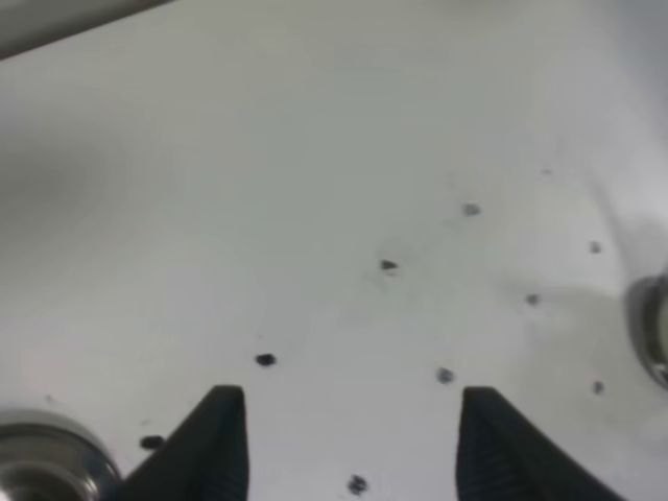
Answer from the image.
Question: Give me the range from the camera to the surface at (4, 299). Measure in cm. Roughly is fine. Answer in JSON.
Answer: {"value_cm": 29}

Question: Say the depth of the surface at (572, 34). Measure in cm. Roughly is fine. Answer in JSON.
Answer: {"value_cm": 50}

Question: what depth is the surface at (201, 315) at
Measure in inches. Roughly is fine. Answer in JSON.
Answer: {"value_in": 13}

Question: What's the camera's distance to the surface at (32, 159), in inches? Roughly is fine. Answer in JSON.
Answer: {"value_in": 12}

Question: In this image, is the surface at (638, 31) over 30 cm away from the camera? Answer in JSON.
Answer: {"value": true}

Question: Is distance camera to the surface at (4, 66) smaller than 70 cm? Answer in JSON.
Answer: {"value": true}

